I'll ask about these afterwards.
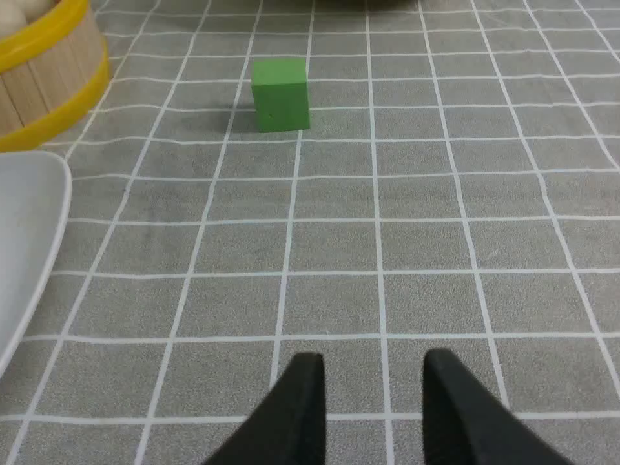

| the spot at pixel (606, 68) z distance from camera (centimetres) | 42 |
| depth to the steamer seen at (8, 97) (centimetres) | 35 |
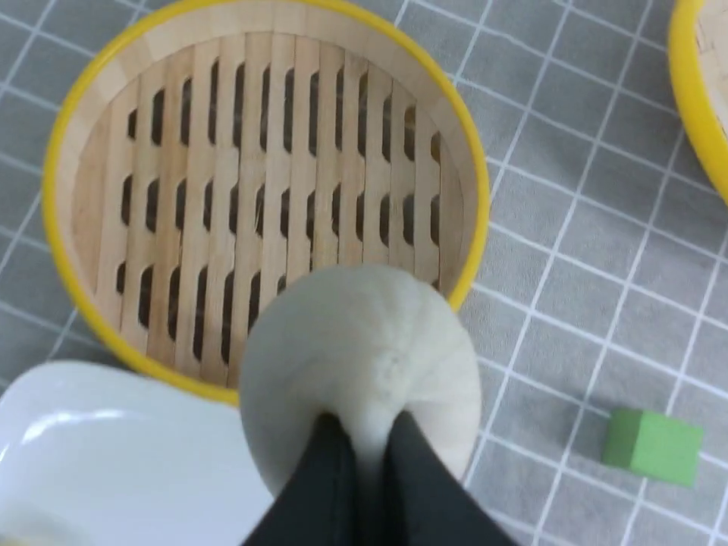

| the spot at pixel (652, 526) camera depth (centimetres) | 39 |
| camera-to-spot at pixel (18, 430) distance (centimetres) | 33 |
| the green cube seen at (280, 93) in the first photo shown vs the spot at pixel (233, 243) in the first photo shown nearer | spot at pixel (233, 243) in the first photo shown |
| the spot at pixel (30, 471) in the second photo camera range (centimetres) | 33 |
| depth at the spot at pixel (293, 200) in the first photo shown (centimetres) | 33 |
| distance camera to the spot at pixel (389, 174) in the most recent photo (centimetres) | 37 |
